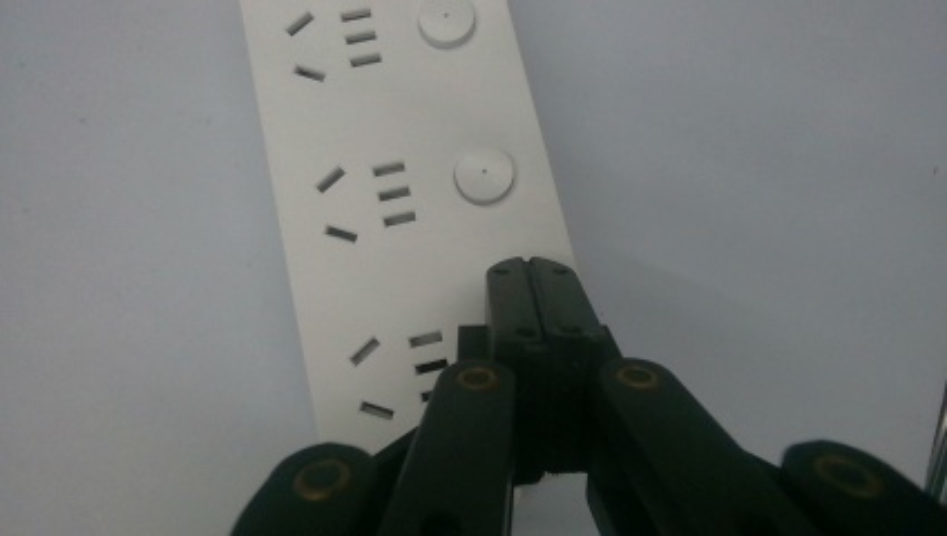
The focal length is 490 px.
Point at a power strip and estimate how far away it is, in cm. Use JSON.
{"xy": [412, 175], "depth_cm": 11.7}
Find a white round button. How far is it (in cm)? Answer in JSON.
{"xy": [485, 173], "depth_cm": 11.7}
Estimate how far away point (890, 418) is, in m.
0.146
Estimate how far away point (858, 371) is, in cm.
14.8
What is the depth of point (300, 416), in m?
0.140
